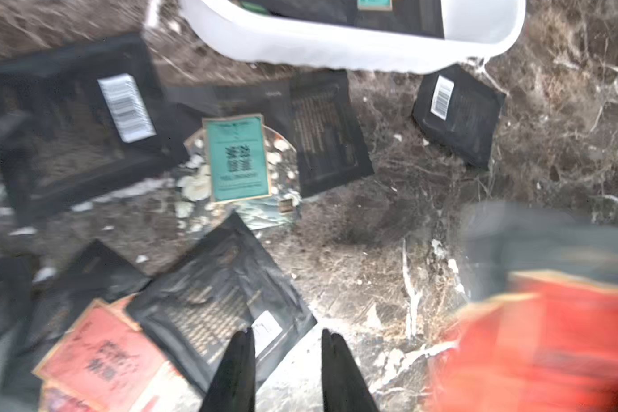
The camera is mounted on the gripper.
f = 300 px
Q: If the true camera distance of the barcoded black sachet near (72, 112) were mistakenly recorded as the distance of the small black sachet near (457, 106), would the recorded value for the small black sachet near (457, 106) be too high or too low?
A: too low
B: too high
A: A
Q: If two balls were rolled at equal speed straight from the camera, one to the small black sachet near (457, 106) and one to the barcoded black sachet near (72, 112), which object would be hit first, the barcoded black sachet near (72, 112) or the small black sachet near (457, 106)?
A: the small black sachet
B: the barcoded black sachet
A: B
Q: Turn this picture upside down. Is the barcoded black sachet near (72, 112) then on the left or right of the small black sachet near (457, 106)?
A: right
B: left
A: A
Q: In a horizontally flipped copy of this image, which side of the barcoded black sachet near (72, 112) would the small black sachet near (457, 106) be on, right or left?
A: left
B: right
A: A
